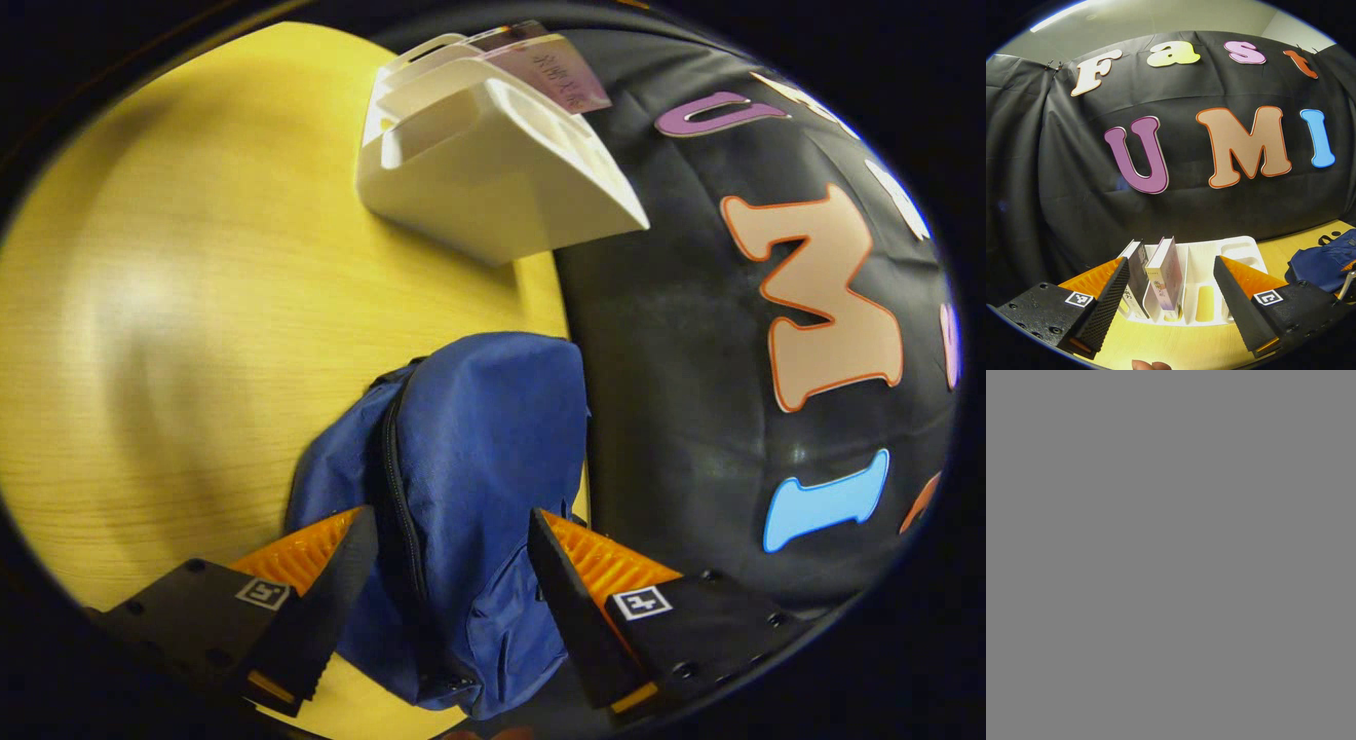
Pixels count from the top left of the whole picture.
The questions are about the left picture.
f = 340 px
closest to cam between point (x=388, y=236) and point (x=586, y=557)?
Point (x=586, y=557).

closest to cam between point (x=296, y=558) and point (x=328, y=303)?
Point (x=296, y=558).

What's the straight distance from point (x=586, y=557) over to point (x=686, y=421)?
41.2cm.

